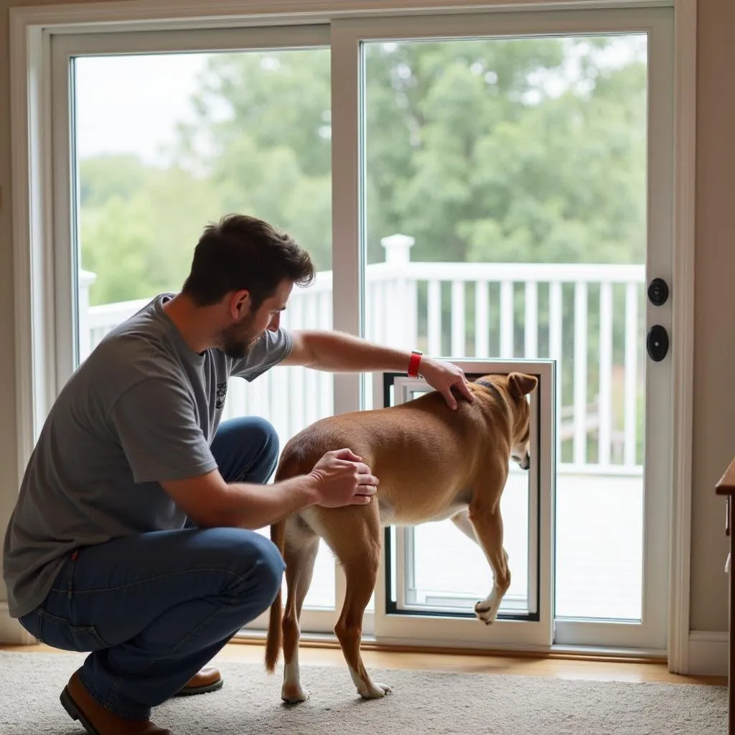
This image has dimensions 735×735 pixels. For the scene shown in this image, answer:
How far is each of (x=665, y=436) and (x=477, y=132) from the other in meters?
0.99

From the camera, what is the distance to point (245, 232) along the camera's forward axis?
2.13 m

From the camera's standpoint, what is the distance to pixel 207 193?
9.84 feet

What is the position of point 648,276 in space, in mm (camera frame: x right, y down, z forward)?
(759, -245, 2770)

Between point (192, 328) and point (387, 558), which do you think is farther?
point (387, 558)

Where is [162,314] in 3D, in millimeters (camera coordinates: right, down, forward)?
(-430, -111, 2152)

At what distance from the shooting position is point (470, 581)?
9.71 ft

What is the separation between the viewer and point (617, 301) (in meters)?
2.84

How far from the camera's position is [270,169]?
9.77 feet

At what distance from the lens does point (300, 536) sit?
7.97ft

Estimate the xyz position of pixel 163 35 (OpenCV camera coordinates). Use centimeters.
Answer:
(-59, -95, 294)

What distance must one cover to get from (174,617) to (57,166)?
5.01 ft

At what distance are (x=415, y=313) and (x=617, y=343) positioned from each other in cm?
57

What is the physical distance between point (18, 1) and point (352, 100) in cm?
98

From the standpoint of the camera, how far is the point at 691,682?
2666 millimetres

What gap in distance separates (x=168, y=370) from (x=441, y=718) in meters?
1.05

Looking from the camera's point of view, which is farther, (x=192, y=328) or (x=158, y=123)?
(x=158, y=123)

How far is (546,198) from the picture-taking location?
2844mm

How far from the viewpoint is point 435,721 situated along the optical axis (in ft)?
7.79

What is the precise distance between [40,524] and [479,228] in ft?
4.72
